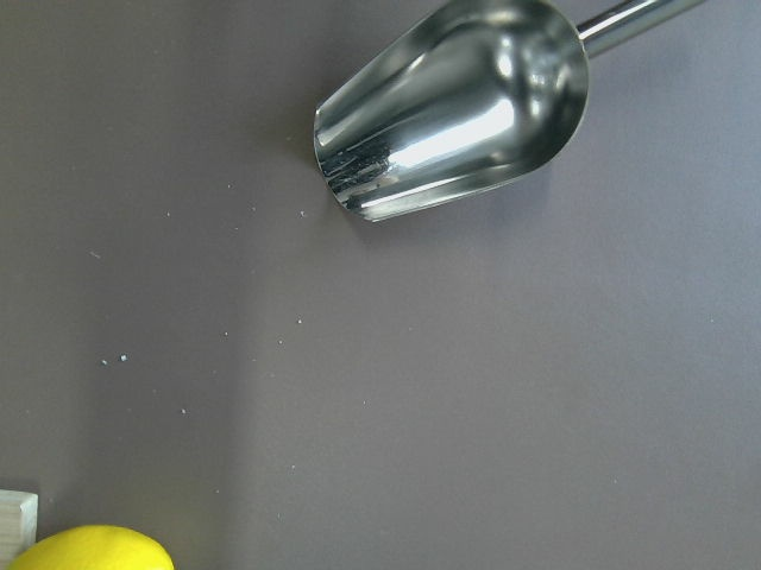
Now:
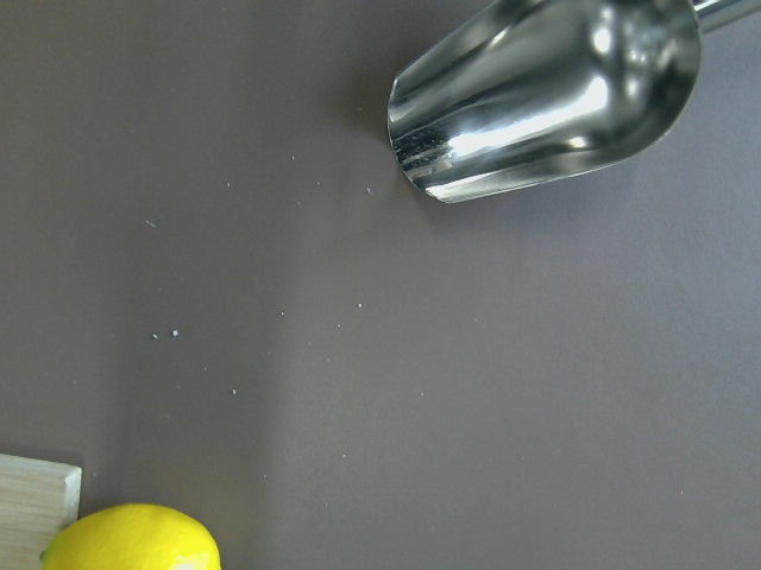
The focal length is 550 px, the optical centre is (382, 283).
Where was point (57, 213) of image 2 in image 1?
[4, 248]
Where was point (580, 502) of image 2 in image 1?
[521, 497]
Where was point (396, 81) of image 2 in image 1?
[318, 111]
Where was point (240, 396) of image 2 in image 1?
[190, 415]
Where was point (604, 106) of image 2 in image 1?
[511, 125]
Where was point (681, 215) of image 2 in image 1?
[594, 221]
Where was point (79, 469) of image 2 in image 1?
[34, 496]
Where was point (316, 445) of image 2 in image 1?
[266, 458]
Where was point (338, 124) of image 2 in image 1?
[269, 152]
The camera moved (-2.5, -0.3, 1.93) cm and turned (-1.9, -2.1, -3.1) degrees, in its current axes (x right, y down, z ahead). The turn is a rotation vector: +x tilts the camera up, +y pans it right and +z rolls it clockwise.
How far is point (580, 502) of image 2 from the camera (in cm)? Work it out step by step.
Match in image 1: (521, 497)
Lens distortion: small
With the camera's turn undone = (521, 497) rotated by (1.9, 2.1, 3.1) degrees = (529, 486)
Disparity in x = 529 - 580 = -51 px
Pixels from centre = 529 - 382 = 147 px
Depth = (focal length * move right - pixels from centre * move ahead) / disparity = (550 * (-2.5) - 147 * 1.93) / (-51) = (-1375 - 283.71) / (-51) = -1658.71 / (-51) = 32.5 cm
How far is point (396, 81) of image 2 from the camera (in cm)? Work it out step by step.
Match in image 1: (318, 111)
Lens distortion: small
With the camera's turn undone = (318, 111) rotated by (1.9, 2.1, 3.1) degrees = (348, 89)
Disparity in x = 348 - 396 = -48 px
Pixels from centre = 348 - 382 = -34 px
Depth = (focal length * move right - pixels from centre * move ahead) / disparity = (550 * (-2.5) - (-34) * 1.93) / (-48) = (-1375 - (-65.62)) / (-48) = -1309.38 / (-48) = 27.3 cm
